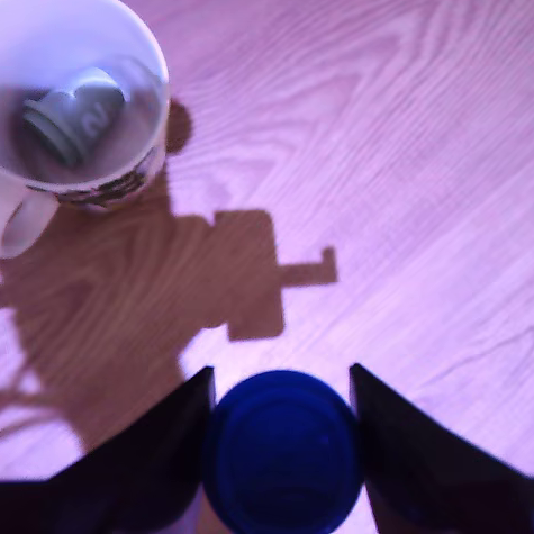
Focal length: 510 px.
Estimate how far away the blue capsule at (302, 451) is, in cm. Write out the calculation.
Physical span ≈ 3.1 cm
Edge pixels: (202, 451), (359, 451)
Span in the image = 359 - 202 = 157 px
Depth = focal length · physical span / span in the image = 510 · 3.1 / 157 = 10.1 cm
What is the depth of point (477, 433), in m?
0.288
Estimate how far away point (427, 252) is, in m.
0.293
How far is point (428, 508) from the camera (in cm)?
7.5
